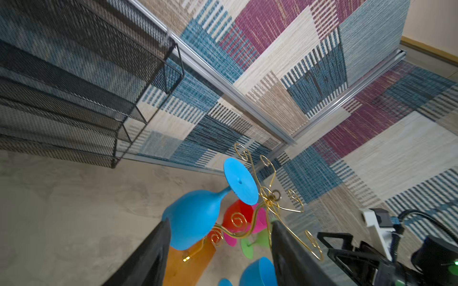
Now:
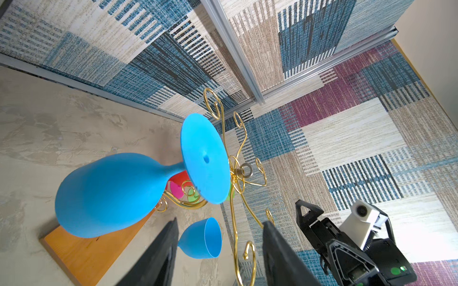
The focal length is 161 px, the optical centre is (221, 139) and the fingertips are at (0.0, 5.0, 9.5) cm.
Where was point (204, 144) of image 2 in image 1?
[236, 173]
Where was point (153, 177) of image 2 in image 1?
[211, 200]
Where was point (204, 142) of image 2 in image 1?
[236, 172]
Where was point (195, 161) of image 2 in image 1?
[231, 180]
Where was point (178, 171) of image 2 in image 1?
[226, 193]
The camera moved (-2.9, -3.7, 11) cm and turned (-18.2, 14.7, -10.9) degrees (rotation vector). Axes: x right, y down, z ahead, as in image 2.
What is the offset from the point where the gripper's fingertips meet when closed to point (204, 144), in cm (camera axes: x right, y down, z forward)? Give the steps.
Match in image 1: (236, 173)
Lens distortion: small, but non-square pixels can throw off triangulation
Depth ≈ 13.2 cm
Right of the camera = (x − centre x) × depth ÷ focal length = (204 − 221) × 13.2 ÷ 161 = -1.4 cm
Down from the camera = (y − centre y) × depth ÷ focal length = (144 − 139) × 13.2 ÷ 161 = 0.4 cm
Offset = (right, down, depth) − fingertips = (-1.4, 0.4, 13.2) − (0.0, 5.0, 9.5) = (-1.4, -4.6, 3.7) cm
Is that point where the fingertips would close? no
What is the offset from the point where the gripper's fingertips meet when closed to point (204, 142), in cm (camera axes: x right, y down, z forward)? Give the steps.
Match in image 1: (236, 172)
Lens distortion: small, but non-square pixels can throw off triangulation
Depth ≈ 13.2 cm
Right of the camera = (x − centre x) × depth ÷ focal length = (204 − 221) × 13.2 ÷ 161 = -1.4 cm
Down from the camera = (y − centre y) × depth ÷ focal length = (142 − 139) × 13.2 ÷ 161 = 0.2 cm
Offset = (right, down, depth) − fingertips = (-1.4, 0.2, 13.2) − (0.0, 5.0, 9.5) = (-1.4, -4.8, 3.7) cm
Is that point where the fingertips would close? no
